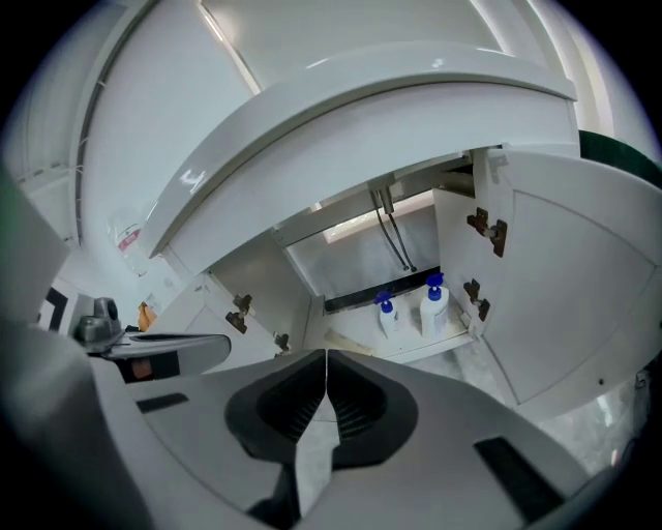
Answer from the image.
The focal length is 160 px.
Given 200 centimetres, is the spot at pixel column 331, row 237 nearer the camera than that?
yes
Going by depth from the camera, is the spot at pixel column 226, row 249 the nearer one relative to the spot at pixel column 327, row 282?
yes
the depth at the spot at pixel column 252, row 328? Use cm.
It's 35.5 centimetres away.
How far from the camera would you say the spot at pixel column 186, row 301 is? Use cm.
I'd estimate 22.3 centimetres.
